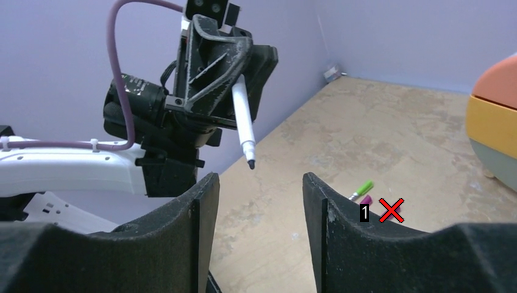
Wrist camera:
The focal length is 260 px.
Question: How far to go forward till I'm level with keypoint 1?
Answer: Around 133 millimeters

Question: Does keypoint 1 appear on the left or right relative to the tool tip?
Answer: Right

